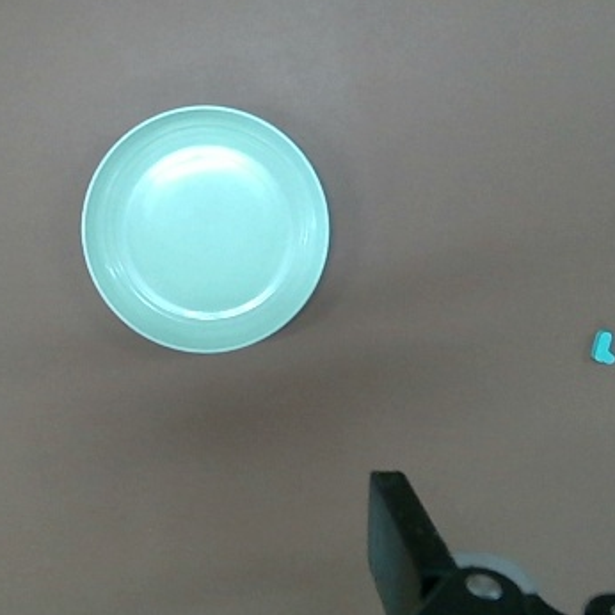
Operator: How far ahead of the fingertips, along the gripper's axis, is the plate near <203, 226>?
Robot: 16.0 inches
